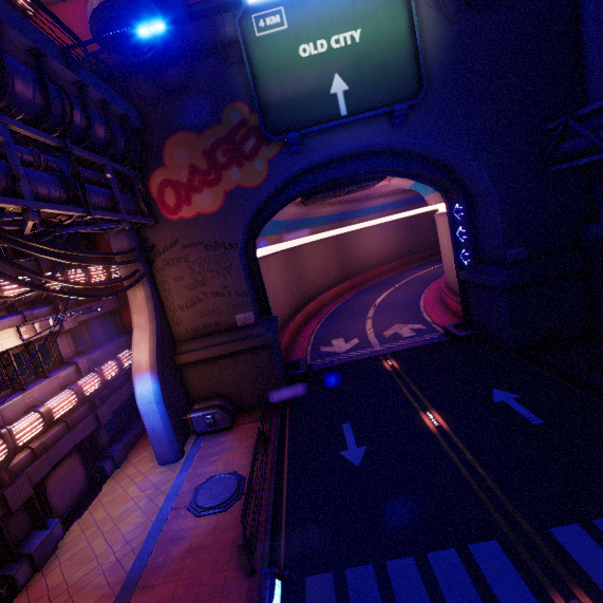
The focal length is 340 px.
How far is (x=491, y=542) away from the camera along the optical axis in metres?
8.67

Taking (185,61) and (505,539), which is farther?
(185,61)

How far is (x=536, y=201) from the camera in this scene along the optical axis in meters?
17.1

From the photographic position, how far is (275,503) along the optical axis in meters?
11.6

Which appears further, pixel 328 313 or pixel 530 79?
pixel 328 313

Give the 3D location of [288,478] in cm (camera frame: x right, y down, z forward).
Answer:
(-49, 666, 1262)

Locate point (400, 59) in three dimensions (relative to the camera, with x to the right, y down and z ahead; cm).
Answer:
(441, -1080, 1529)

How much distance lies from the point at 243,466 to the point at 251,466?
2.56 meters

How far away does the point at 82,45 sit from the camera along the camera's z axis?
10.4 m

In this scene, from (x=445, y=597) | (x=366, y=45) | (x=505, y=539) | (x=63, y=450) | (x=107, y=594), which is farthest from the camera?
(x=366, y=45)

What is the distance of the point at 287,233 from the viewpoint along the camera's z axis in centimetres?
3398

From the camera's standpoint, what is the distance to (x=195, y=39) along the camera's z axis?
15161 millimetres

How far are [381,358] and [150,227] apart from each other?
15417 mm

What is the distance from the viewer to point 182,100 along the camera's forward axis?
15944mm

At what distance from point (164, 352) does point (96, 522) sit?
23.3 ft

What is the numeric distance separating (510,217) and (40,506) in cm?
2363

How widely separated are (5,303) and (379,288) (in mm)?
37445

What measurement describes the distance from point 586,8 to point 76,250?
23.4m

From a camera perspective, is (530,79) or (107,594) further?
(530,79)

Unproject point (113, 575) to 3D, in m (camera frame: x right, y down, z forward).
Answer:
(-5.65, 8.21, 9.93)

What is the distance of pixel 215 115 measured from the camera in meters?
16.1

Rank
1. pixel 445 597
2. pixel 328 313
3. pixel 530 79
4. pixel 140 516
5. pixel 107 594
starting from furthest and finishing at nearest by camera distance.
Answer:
pixel 328 313 > pixel 530 79 > pixel 140 516 > pixel 107 594 > pixel 445 597

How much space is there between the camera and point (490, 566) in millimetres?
8111
